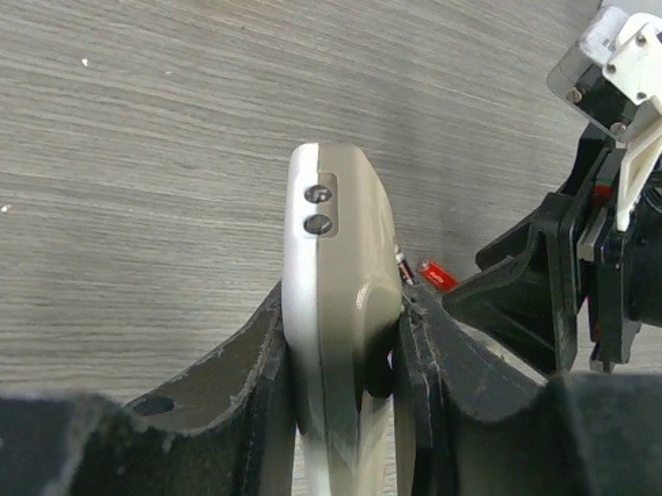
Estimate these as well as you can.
distance from camera to the spot at pixel (412,220)?

34.6 centimeters

Is the beige remote control at (337,265) in front of the spot at pixel (634,277), as seen from the camera?

yes

The spot at pixel (423,84) further away than the spot at pixel (34,413)?

yes

camera to the spot at pixel (438,241) distance pls

35.4 centimeters

